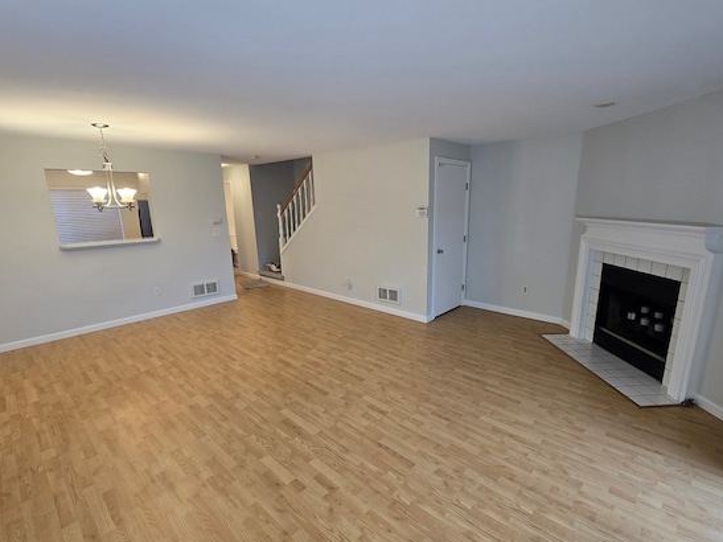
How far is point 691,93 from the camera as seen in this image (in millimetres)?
2439

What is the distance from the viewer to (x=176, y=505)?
1930 millimetres

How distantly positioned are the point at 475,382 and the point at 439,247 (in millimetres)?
2056

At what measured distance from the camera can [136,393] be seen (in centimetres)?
312

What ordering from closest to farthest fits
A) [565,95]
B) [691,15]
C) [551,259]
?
1. [691,15]
2. [565,95]
3. [551,259]

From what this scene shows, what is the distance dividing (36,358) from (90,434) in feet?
6.79

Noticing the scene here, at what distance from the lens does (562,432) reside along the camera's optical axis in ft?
7.68

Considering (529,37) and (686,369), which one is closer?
(529,37)

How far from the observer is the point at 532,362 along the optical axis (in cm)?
335

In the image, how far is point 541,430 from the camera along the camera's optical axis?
238 centimetres

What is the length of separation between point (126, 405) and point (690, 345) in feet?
15.5

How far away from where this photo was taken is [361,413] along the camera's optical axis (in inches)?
105

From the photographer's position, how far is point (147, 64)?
75.8 inches

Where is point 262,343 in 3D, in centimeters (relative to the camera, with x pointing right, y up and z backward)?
(-118, -87, -412)

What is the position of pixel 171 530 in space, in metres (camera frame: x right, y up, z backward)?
(-0.99, -1.36, -1.79)

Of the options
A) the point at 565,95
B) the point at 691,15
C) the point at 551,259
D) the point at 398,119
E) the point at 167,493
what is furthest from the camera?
the point at 551,259

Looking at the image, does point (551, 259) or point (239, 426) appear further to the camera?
point (551, 259)

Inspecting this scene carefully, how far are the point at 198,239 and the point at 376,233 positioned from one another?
9.33ft

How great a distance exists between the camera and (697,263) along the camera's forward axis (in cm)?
249

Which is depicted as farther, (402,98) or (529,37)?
(402,98)

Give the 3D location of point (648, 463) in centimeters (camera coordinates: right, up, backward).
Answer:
(184, -123, -203)

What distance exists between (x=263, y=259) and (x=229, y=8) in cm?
647

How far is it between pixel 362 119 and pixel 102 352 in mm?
3902
